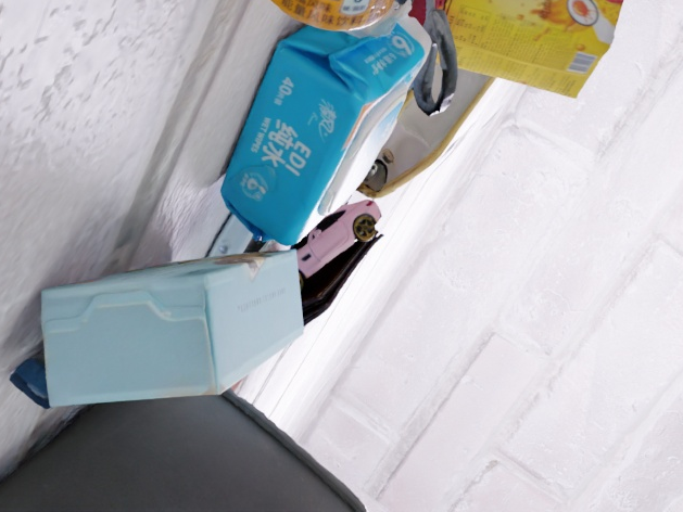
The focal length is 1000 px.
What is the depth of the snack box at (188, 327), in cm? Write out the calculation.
Edge pixels: (43, 342), (302, 317)
Actual size ≈ 12.6 cm
Size in the image = sqrt((302 - 43)^2 + (342 - 317)^2) = 260 px
Depth = focal length * actual size / size in the image = 1000 * 12.6 / 260 = 48.5 cm
